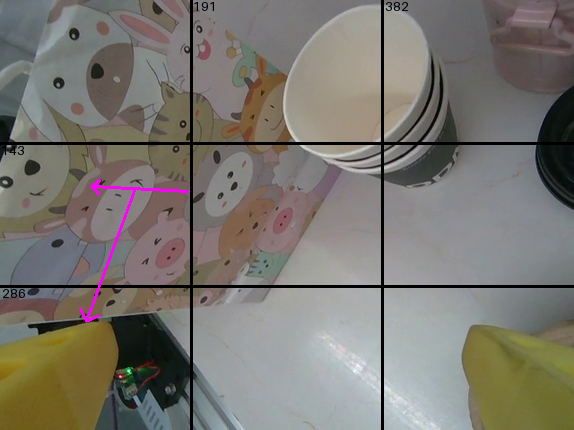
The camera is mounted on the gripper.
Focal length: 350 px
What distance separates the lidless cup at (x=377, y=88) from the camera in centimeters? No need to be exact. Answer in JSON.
{"answer_cm": 25}
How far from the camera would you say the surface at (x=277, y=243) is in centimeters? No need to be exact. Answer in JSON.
{"answer_cm": 35}
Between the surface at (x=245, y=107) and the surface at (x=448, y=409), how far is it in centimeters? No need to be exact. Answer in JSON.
{"answer_cm": 27}
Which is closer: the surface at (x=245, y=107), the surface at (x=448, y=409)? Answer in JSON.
{"answer": "surface at (x=245, y=107)"}
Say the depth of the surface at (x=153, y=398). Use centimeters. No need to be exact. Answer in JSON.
{"answer_cm": 47}
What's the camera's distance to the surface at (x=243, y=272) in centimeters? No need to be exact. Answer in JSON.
{"answer_cm": 33}
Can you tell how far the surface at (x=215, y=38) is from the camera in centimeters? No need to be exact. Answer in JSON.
{"answer_cm": 19}
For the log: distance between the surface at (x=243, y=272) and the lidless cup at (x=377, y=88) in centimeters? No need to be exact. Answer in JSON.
{"answer_cm": 20}
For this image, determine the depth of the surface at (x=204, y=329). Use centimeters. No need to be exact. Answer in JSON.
{"answer_cm": 44}
